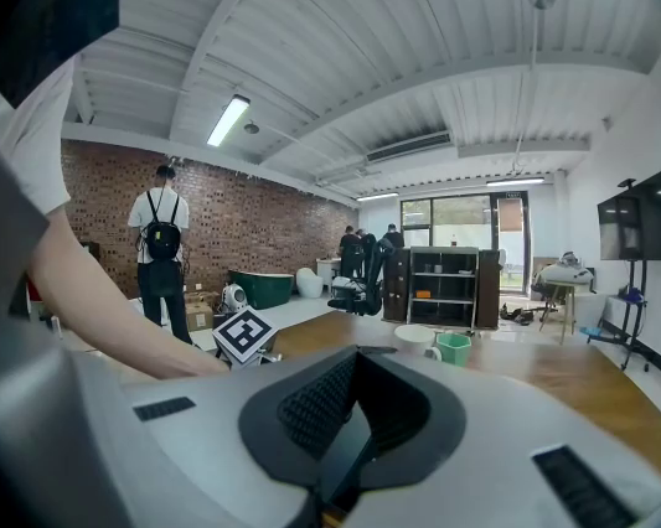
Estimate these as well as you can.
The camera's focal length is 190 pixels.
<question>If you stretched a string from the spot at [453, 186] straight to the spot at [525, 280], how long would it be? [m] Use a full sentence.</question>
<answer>The spot at [453, 186] and the spot at [525, 280] are 2.85 meters apart.</answer>
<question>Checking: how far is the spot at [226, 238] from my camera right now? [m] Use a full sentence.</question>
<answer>In camera coordinates, the spot at [226, 238] has a depth of 3.39 meters.</answer>
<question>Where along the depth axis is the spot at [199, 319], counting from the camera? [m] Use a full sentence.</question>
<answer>The spot at [199, 319] has a depth from the camera of 2.38 meters.</answer>
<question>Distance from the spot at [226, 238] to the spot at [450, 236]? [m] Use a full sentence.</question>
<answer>A straight line from the spot at [450, 236] to the spot at [226, 238] would be 4.99 meters long.</answer>
